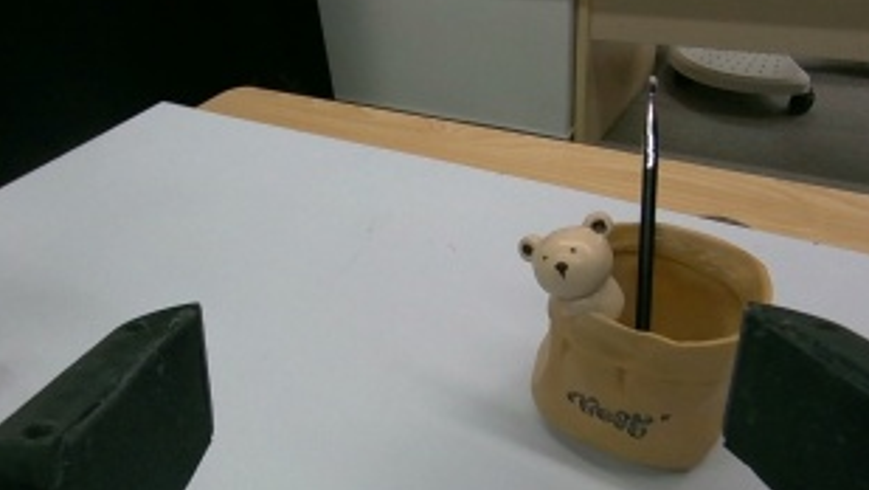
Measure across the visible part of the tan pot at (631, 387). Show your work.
Actual size ~ 9.3 cm
Edges: (605, 448), (687, 233)
Apparent size = sqrt((687 - 605)**2 + (448 - 233)**2) = 230 px
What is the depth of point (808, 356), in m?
0.080
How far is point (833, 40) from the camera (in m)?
1.167
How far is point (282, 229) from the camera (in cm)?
42.8
